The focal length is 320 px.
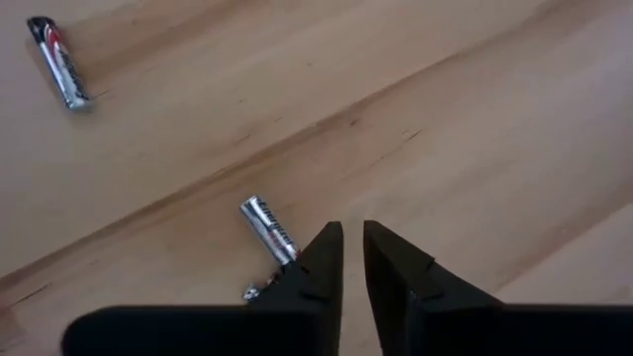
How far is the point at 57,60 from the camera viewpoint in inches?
5.57

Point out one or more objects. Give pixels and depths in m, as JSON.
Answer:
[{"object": "table", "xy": [475, 118], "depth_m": 0.190}, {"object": "silver battery", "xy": [269, 229], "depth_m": 0.158}]

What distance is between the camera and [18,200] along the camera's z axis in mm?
145

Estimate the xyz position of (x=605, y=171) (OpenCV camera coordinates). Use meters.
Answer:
(0.188, -0.006, 0.208)

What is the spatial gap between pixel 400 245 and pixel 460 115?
13.3 centimetres

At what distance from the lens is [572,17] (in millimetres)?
203

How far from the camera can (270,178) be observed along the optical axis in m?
0.167

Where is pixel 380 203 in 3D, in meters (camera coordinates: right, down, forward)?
(0.034, 0.012, 0.179)

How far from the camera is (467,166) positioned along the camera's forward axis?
7.43 inches

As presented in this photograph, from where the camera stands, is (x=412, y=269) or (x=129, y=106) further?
(x=129, y=106)

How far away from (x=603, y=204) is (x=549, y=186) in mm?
44

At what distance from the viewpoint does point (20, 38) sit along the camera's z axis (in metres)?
0.146

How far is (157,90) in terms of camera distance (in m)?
0.157

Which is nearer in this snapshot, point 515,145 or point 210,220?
point 210,220

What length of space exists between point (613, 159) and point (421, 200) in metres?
0.140

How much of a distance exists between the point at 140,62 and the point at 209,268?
0.351ft

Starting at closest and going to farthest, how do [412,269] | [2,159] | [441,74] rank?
[412,269] < [2,159] < [441,74]

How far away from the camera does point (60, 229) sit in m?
0.149
